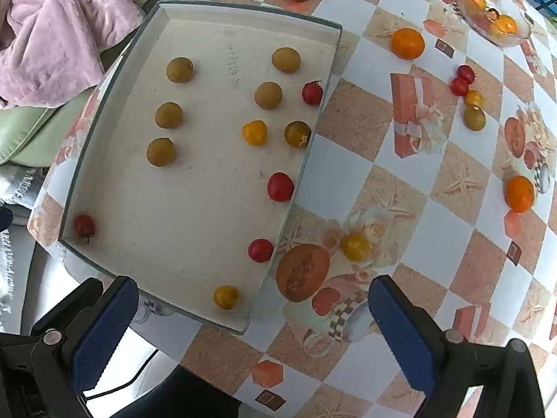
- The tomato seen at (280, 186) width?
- 22 mm.
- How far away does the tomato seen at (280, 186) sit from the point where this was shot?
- 222 mm.
